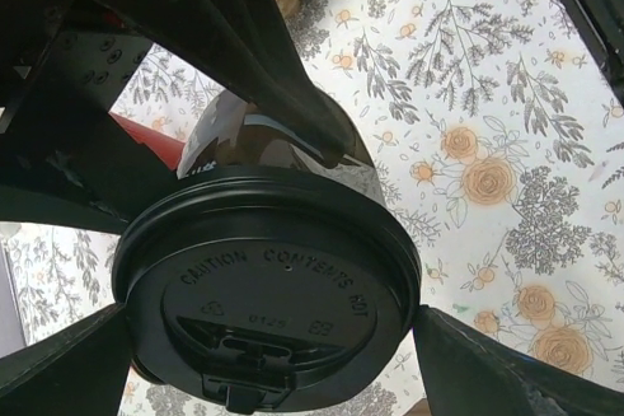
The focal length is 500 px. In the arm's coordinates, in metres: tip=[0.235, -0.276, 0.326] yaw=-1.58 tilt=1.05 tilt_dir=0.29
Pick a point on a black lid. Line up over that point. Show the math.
Black lid: at (266, 281)
Going straight down, the gripper lands at: (275, 318)
Gap right in the image ≈ 0.011 m
Gap up in the image ≈ 0.010 m
Image right, in the arm's axes = (cos(yaw), sin(yaw)) = (cos(-1.58), sin(-1.58)) = (-0.009, -1.000)
Image up, in the arm's axes = (-sin(yaw), cos(yaw)) = (1.000, -0.009)
Move = gap right × image right + gap up × image up = 0.011 × (-0.009, -1.000) + 0.010 × (1.000, -0.009) = (0.010, -0.011) m
Goal = tip + move = (0.235, -0.276) + (0.010, -0.011) = (0.245, -0.287) m
Length of the move = √(0.010² + (-0.011)²) = 0.015 m
Lined up to begin with (within 0.02 m)? 0.015 < 0.02, so yes
